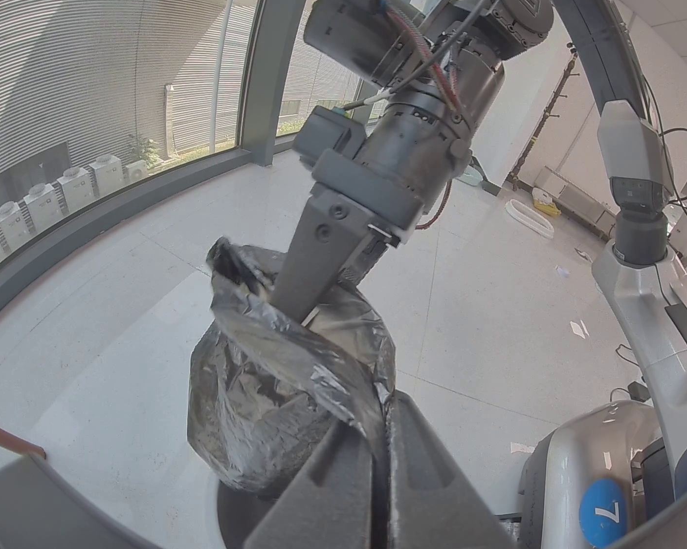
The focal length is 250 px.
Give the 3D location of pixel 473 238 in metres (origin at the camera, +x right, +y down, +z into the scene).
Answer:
(0.648, -0.180, 1.165)

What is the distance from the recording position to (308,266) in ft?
0.419

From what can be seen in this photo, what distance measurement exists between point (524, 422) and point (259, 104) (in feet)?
4.736

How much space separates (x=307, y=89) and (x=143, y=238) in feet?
4.218

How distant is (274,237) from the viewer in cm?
77.2

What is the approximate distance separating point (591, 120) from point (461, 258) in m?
3.159

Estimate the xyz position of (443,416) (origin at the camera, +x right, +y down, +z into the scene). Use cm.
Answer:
(20.9, 31.1, 48.5)

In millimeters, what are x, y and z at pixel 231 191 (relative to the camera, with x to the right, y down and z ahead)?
(-426, -307, 900)

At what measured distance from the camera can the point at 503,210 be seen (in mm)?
1717

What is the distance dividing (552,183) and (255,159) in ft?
11.158

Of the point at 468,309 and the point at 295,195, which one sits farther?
the point at 295,195

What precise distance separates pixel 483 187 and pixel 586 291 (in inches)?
49.94

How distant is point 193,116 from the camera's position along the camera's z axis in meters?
0.784

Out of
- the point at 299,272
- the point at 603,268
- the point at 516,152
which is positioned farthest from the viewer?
the point at 516,152

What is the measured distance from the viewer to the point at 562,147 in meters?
2.216

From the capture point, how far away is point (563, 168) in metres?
2.340

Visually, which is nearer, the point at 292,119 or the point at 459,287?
the point at 459,287

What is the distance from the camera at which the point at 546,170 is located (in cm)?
243.2

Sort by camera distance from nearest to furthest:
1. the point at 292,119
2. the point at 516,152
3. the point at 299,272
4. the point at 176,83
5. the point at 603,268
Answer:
the point at 299,272
the point at 603,268
the point at 176,83
the point at 292,119
the point at 516,152

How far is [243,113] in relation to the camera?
980mm

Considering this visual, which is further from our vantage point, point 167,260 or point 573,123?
point 573,123

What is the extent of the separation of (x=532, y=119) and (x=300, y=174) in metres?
1.984

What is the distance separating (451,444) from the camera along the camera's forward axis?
17.32 inches
